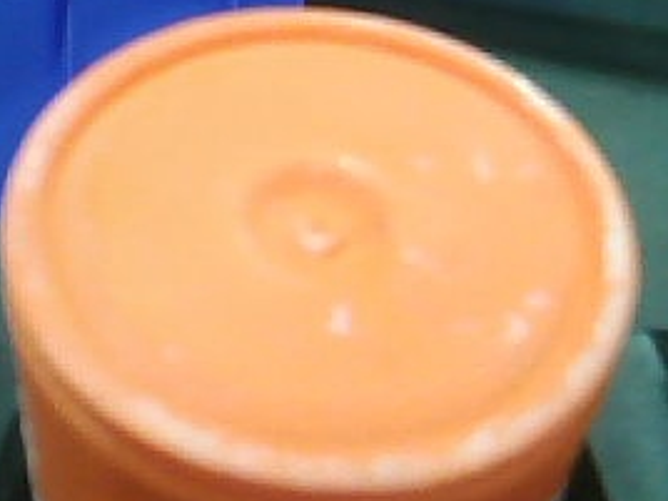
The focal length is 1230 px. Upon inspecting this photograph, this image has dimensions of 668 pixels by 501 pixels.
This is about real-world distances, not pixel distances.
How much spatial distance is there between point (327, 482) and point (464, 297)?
1.7 cm

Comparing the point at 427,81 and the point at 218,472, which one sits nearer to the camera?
the point at 218,472

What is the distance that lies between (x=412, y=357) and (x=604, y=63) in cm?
102.7

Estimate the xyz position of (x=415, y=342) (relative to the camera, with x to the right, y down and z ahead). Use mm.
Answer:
(5, 6, 81)

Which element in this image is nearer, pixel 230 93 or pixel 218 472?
pixel 218 472

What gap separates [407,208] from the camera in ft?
0.292

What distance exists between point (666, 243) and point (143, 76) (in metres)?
0.714

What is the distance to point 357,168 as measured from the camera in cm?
9.1

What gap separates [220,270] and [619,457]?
3.2 centimetres

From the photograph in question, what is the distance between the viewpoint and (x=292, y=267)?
0.278 feet

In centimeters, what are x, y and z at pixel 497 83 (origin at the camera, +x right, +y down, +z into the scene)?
(1.3, -1.3, 9.7)

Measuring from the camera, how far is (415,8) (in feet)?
3.710

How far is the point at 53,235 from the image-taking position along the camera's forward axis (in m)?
0.084

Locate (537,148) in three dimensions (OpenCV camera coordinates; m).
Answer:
(0.015, -0.008, 0.094)

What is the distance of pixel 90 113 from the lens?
93 mm

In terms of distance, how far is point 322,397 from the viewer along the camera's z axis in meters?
0.077

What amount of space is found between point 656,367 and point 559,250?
20mm

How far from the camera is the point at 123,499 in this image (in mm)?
79

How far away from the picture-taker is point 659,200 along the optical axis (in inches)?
32.70
